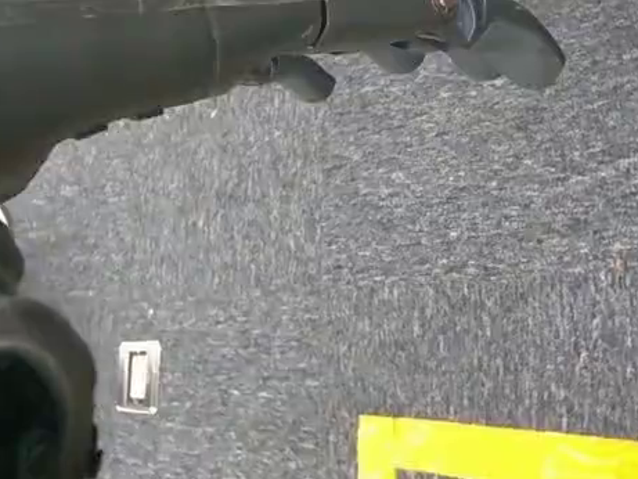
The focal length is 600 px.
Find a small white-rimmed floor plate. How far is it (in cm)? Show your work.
Position in the image: (139, 393)
Endpoints: (138, 413), (140, 341)
Apparent span = sqrt((140 - 138)**2 + (413 - 341)**2) = 72 px
True span ~ 11.7 cm
Distance from the camera = focal length * true span / apparent span = 600 * 11.7 / 72 = 97.5 cm
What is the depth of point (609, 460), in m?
0.563
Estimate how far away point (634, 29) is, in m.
0.623
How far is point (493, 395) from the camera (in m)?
0.640
